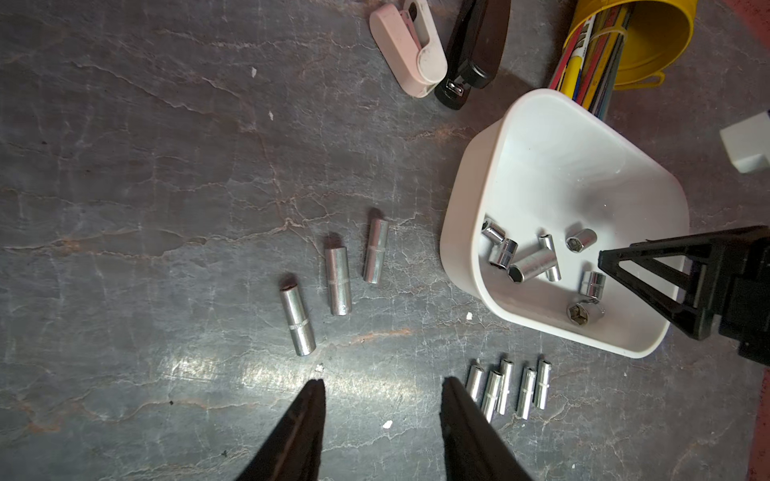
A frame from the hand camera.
What's the left/right, up/down, in/out move that gets the jaws onto the black stapler in centimetres? Number only. Use signs: + is right and up and forward. Answer: [7.2, 12.1, 18.2]
Tell me which way, left or right, the TCP should go for the pink-white clip. Answer: right
How much approach distance remains between the fingertips and the short socket located at (581, 241) in centimetres? Number only. Answer: 19.6
What's the approach distance from the fingertips to the pink-white clip in centimetres? Number only. Answer: 18.6
Tell me which way, left or right, the TCP should go for the short socket located at (581, 241). Answer: right
